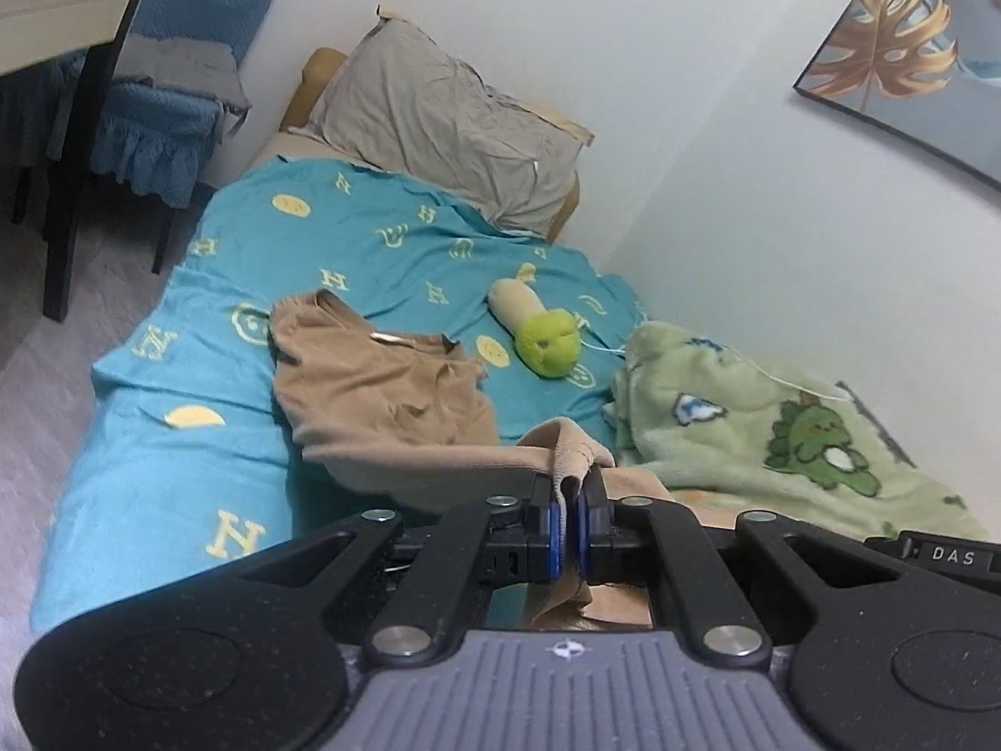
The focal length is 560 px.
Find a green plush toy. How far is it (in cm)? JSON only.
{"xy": [544, 334], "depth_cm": 96.3}
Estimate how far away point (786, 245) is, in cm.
133.2
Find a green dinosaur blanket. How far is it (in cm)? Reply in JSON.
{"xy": [725, 436], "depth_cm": 75.0}
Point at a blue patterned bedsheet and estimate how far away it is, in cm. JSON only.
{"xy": [182, 481], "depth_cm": 39.1}
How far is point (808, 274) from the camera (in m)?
1.251
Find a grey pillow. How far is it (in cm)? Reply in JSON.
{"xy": [405, 108], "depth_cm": 125.0}
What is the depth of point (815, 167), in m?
1.316
